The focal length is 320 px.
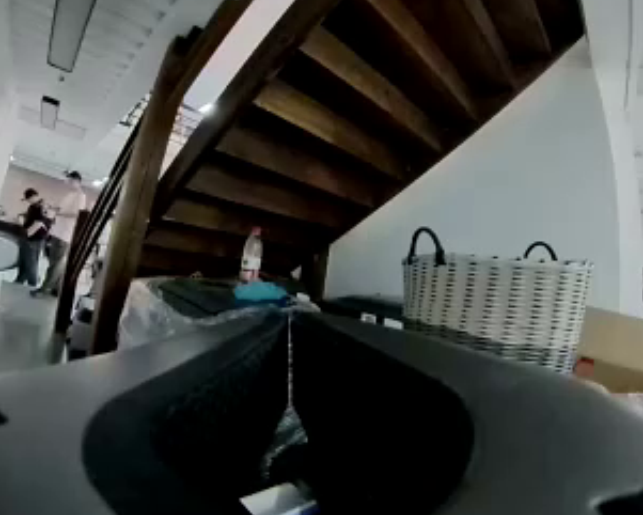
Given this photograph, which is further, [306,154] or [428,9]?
[306,154]

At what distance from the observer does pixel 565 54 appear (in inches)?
53.44

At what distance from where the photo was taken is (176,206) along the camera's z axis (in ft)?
5.358

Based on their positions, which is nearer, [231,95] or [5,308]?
[231,95]

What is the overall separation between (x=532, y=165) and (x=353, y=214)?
118.7 centimetres

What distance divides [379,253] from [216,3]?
1.796m

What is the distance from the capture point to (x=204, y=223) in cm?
178.0

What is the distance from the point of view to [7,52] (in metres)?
1.747

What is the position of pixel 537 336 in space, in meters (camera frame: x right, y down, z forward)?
(0.356, 0.148, 0.510)

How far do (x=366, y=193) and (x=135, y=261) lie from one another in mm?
1436

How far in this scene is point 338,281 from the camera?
2.403m

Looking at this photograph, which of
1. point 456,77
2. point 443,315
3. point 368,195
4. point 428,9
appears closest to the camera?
point 443,315

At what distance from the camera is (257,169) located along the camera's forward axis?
62.84 inches

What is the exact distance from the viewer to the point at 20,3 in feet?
4.024

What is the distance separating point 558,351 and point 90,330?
1930 millimetres

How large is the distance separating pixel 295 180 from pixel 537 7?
1.584 meters

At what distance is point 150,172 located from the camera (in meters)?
1.500

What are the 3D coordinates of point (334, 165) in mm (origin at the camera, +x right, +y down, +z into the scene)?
(80, -528, 1825)

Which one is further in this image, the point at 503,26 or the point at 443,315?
the point at 503,26

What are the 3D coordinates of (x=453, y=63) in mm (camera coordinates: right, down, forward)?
(699, -933, 1371)

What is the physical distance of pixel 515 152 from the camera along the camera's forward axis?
1603mm

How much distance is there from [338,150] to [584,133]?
1323 mm

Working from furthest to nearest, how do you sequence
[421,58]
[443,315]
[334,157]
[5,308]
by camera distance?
[5,308] > [334,157] > [421,58] > [443,315]
